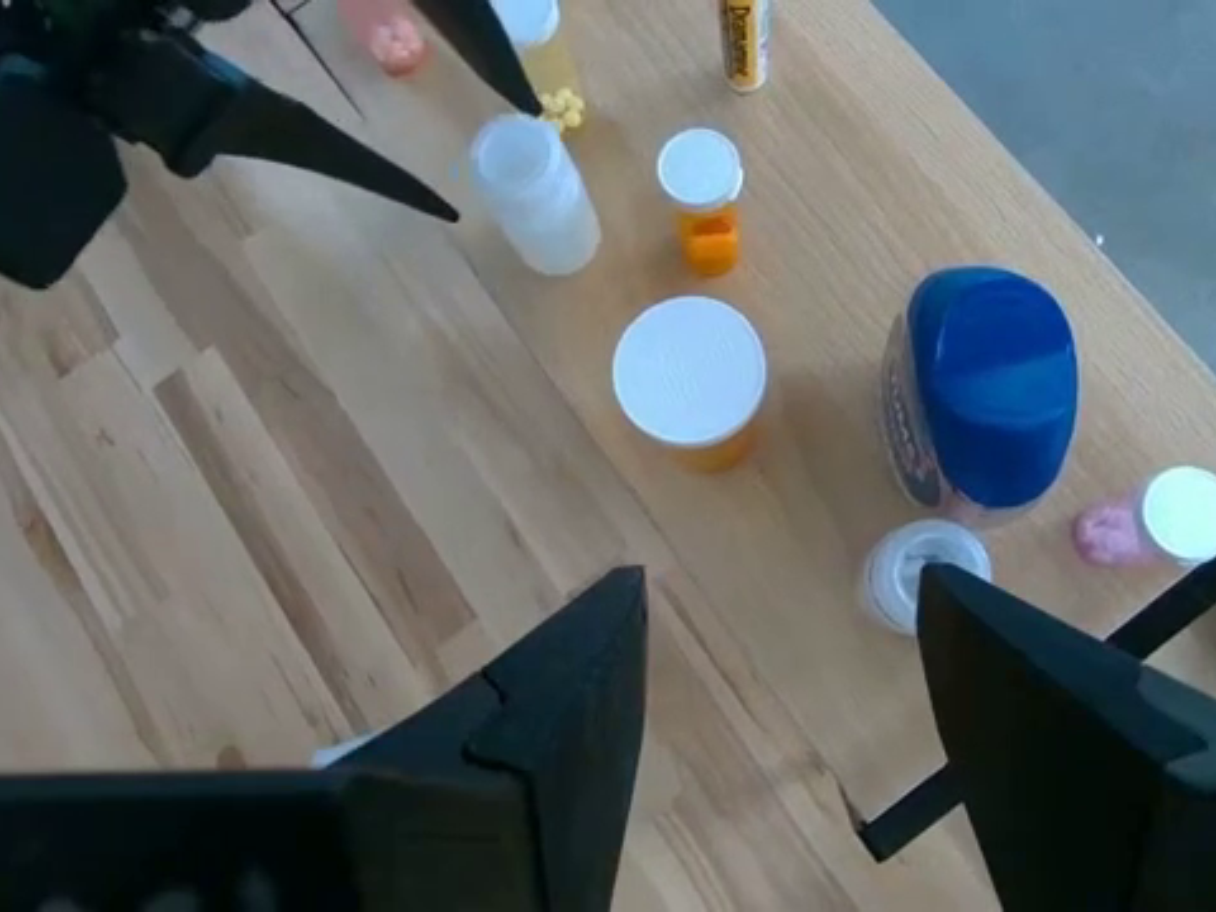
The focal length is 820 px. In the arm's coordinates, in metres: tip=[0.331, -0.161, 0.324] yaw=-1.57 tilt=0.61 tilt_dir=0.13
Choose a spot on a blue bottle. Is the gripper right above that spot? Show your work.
Blue bottle: pixel (991, 381)
Spot straight below the gripper: (795, 639)
Gap right in the image ≈ 0.051 m
Gap up in the image ≈ 0.062 m
Image right, in the arm's axes = (cos(yaw), sin(yaw)) = (cos(-1.57), sin(-1.57)) = (0.001, -1.000)
Image up, in the arm's axes = (-sin(yaw), cos(yaw)) = (1.000, 0.001)
Move = gap right * image right + gap up * image up = 0.051 * (0.001, -1.000) + 0.062 * (1.000, 0.001) = (0.062, -0.051) m
Target = tip + move = (0.331, -0.161) + (0.062, -0.051) = (0.393, -0.212) m
Distance to move = sqrt(0.062^2 + (-0.051)^2) = 0.080 m
Lined up (within 0.02 m)? 0.080 >= 0.02, so no
